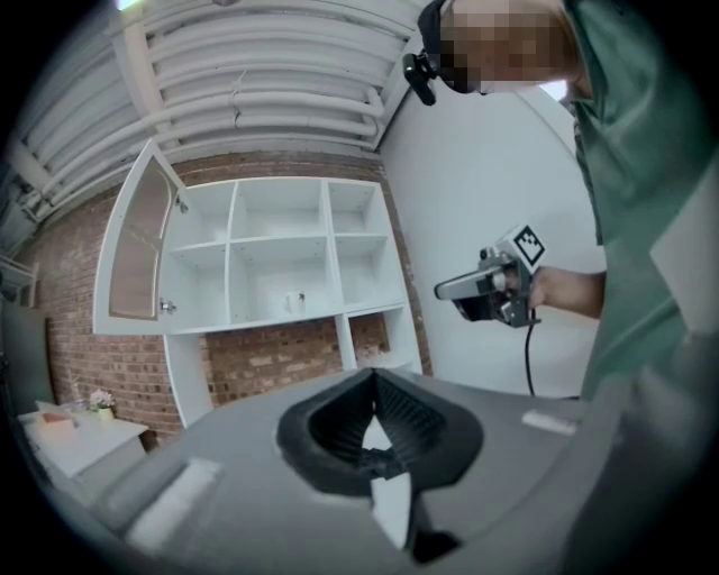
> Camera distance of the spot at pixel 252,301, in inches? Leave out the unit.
29
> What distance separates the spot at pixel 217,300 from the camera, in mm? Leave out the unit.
685
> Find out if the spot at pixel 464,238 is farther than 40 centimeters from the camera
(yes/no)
yes
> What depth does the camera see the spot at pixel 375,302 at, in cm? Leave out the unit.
70
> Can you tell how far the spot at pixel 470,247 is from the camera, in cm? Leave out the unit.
76
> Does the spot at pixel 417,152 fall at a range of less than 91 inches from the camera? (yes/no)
yes
